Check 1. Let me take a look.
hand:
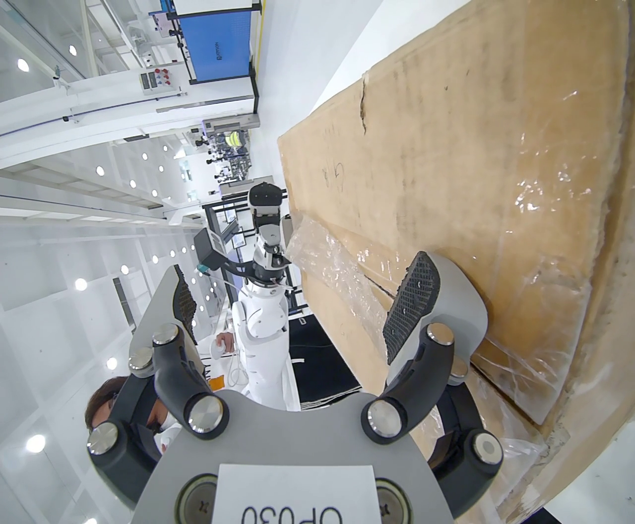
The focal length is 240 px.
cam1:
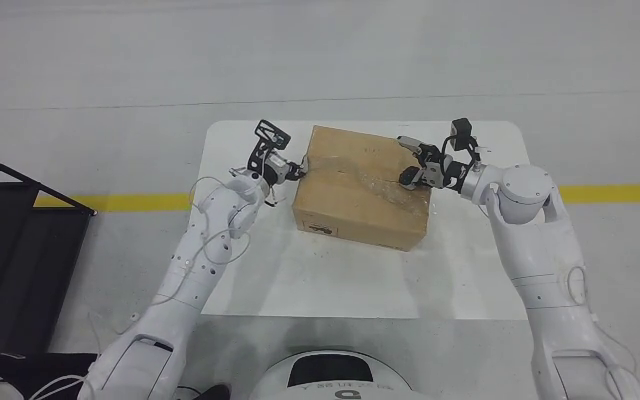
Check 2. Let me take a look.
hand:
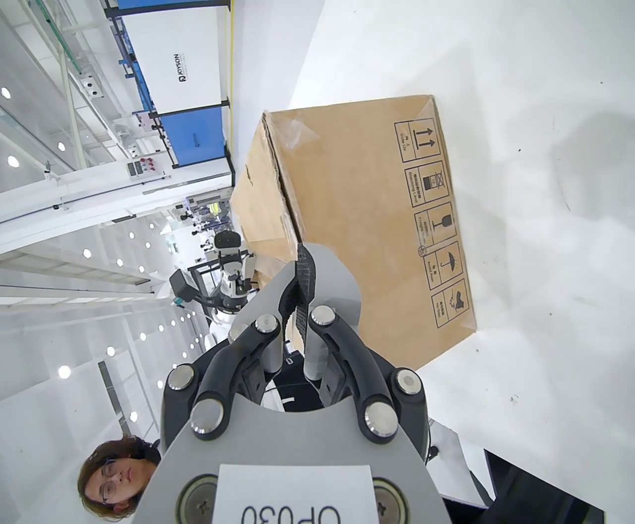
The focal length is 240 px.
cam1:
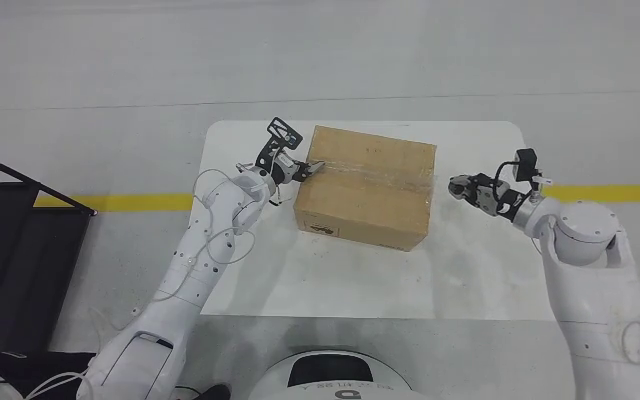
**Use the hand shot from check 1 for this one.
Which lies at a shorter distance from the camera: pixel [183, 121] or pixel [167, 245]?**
Pixel [183, 121].

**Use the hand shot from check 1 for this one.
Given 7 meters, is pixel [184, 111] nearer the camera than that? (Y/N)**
Y.

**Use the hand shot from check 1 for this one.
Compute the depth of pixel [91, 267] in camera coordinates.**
4.36 meters.

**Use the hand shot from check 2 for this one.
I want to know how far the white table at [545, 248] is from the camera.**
0.16 meters.

